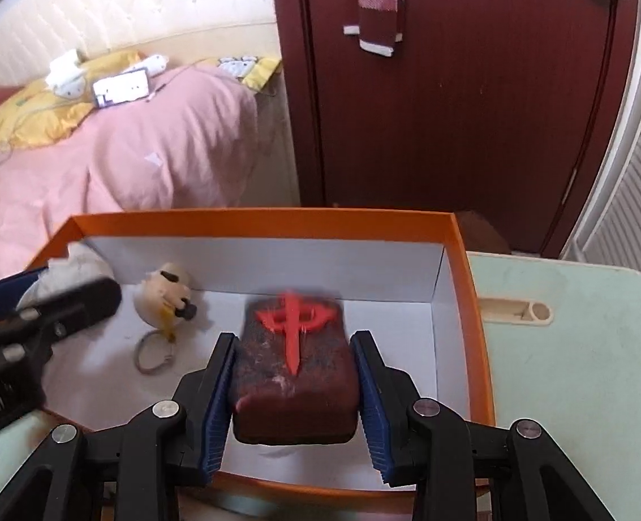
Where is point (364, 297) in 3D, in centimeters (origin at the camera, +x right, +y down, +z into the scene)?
(2.6, 2.2, 20.2)

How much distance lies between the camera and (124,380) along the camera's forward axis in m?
0.175

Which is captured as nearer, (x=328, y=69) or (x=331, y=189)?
(x=328, y=69)

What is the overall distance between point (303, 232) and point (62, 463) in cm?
15.0

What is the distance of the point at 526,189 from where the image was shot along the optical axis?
2.534ft

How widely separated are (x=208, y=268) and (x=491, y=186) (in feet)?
2.647

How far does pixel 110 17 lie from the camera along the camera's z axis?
2.187ft

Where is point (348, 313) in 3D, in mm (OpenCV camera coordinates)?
(16, 31, 201)

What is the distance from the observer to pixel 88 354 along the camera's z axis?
187 millimetres

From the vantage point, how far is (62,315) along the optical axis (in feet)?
0.338

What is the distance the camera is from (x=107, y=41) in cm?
72.6

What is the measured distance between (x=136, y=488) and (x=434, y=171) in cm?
88.2

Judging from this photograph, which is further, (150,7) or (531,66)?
(150,7)

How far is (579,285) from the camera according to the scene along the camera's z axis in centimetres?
20.0

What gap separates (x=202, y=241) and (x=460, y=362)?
5.86 inches

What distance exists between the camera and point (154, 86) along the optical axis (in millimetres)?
668

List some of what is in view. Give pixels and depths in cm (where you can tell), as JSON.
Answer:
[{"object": "small duck keychain", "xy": [170, 297], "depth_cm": 18.7}, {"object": "pale green table", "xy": [588, 377]}, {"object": "dark red mahjong block", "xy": [295, 370], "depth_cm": 9.2}]
